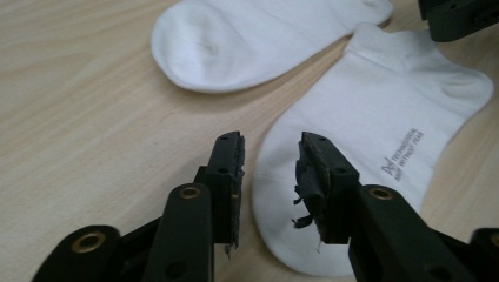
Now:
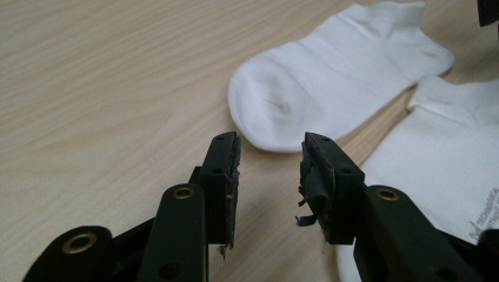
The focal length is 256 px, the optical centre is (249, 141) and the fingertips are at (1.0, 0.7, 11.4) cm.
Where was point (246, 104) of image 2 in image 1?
[174, 46]
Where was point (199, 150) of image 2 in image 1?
[122, 93]
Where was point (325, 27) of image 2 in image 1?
out of view
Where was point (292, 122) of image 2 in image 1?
[221, 64]
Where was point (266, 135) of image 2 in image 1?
[193, 76]
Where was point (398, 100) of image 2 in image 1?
[335, 48]
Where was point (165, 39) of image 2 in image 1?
out of view
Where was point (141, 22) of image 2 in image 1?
out of view
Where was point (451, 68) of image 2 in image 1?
[390, 19]
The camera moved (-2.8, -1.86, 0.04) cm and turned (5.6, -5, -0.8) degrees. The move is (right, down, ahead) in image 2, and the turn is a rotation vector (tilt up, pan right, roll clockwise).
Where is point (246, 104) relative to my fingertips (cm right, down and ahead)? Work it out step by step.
In image 1: (174, 46)
Lens distortion: small
With the camera's turn undone = (174, 46) rotated by (-5.6, 5, 0.8) degrees = (201, 74)
Disparity in x = 201 - 246 = -45 px
Pixels from centre = 201 - 249 = -48 px
Depth = (focal length * move right - pixels from centre * move ahead) / disparity = (256 * (-2.8) - (-48) * 0.04) / (-45) = (-716.8 - (-1.92)) / (-45) = -714.88 / (-45) = 15.9 cm
Right of the camera = (x - centre x) * depth / focal length = (246 - 249) * 15.9 / 256 = -0.2 cm
Down from the camera = (y - centre y) * depth / focal length = (104 - 141) * 15.9 / 256 = -2.3 cm
Offset = (right, down, depth) - fingertips = (-0.2, -2.3, 15.9) - (1.0, 0.7, 11.4) = (-1.2, -3.0, 4.5) cm
Between the fingers? no
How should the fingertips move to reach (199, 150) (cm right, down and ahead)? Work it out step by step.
In image 1: (122, 93)
Lens distortion: small
With the camera's turn undone = (122, 93) rotated by (-5.6, 5, 0.8) degrees = (151, 118)
Disparity in x = 151 - 199 = -48 px
Pixels from centre = 151 - 249 = -98 px
Depth = (focal length * move right - pixels from centre * move ahead) / disparity = (256 * (-2.8) - (-98) * 0.04) / (-48) = (-716.8 - (-3.92)) / (-48) = -712.88 / (-48) = 14.9 cm
Right of the camera = (x - centre x) * depth / focal length = (199 - 249) * 14.9 / 256 = -2.9 cm
Down from the camera = (y - centre y) * depth / focal length = (150 - 141) * 14.9 / 256 = 0.5 cm
Offset = (right, down, depth) - fingertips = (-2.9, 0.5, 14.9) - (1.0, 0.7, 11.4) = (-3.9, -0.2, 3.5) cm
Between the fingers? no
